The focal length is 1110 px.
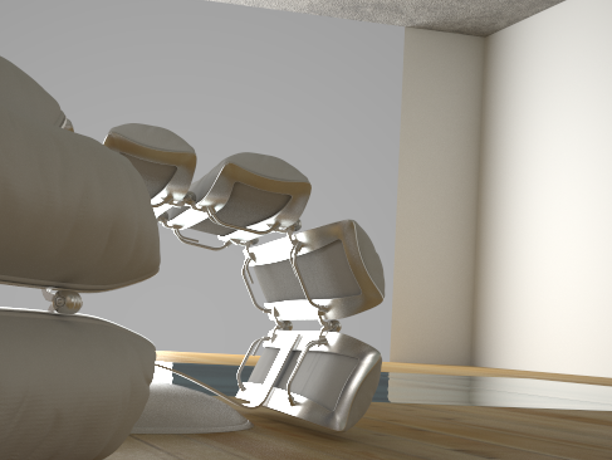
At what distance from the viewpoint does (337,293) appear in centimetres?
157

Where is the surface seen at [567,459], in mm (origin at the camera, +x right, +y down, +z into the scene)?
(332, 294, 1460)

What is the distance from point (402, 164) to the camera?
8285 mm

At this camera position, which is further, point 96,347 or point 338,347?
point 338,347

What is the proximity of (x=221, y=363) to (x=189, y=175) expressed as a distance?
368cm

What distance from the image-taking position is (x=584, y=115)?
7.36 meters

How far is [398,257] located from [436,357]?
790mm

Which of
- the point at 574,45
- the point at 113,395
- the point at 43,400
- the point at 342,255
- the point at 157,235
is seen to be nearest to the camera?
the point at 43,400

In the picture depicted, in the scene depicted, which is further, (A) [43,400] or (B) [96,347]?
(B) [96,347]

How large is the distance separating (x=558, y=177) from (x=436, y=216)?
108cm

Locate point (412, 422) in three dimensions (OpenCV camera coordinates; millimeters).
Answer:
(184, 336, 1957)

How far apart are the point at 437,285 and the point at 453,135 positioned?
3.68 feet

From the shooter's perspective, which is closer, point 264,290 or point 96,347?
point 96,347

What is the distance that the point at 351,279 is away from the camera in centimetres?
153

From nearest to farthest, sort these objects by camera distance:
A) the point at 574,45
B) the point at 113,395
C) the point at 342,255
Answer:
the point at 113,395, the point at 342,255, the point at 574,45

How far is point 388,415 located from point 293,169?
76 centimetres

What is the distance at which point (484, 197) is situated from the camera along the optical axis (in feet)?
27.6

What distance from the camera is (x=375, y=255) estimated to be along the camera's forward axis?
1.54m

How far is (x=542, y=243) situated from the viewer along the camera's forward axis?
7.67m

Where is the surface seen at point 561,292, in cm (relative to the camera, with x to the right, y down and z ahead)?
(163, 41, 742)

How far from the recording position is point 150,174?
58.8 inches

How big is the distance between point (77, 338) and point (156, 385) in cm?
75

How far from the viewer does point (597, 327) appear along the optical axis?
703cm
